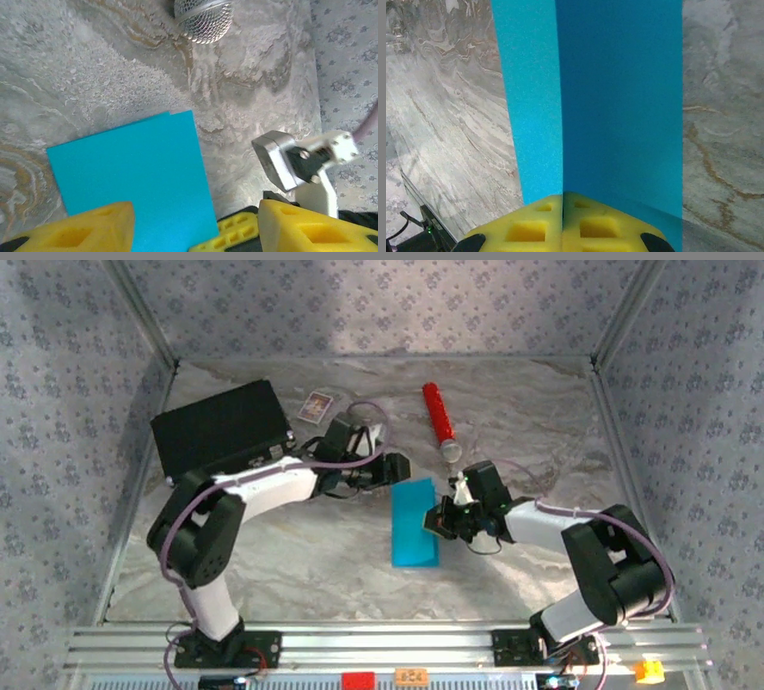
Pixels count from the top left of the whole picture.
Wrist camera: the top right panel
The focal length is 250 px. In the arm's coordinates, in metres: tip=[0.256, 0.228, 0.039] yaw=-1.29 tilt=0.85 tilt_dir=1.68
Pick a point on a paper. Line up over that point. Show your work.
Paper: pixel (617, 72)
Where the gripper would land: (590, 189)
Gap right in the picture ≈ 0.009 m
Gap up in the picture ≈ 0.048 m
Picture right, in the arm's axes = (cos(yaw), sin(yaw)) = (cos(-1.29), sin(-1.29)) = (0.277, -0.961)
Picture up, in the arm's axes = (-sin(yaw), cos(yaw)) = (0.961, 0.277)
Move = gap right · picture right + gap up · picture up = 0.009 · (0.277, -0.961) + 0.048 · (0.961, 0.277) = (0.049, 0.005) m
Target = tip + move = (0.256, 0.228) + (0.049, 0.005) = (0.305, 0.233) m
Distance to move = √(0.049² + 0.005²) = 0.049 m
Already lined up (within 0.02 m)? 0.049 ≥ 0.02, so no
